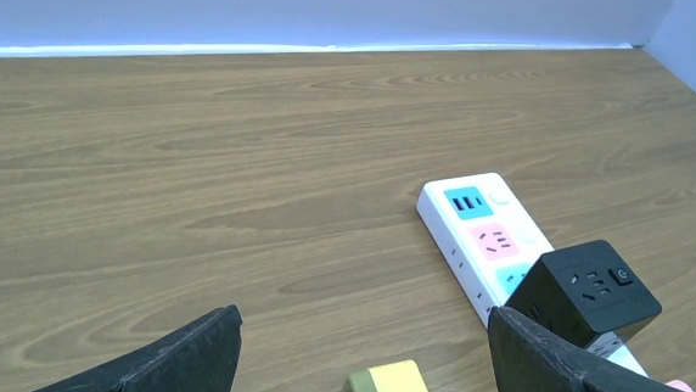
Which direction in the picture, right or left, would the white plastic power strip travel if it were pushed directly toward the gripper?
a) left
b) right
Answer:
a
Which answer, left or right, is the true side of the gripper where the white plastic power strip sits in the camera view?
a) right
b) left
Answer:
a
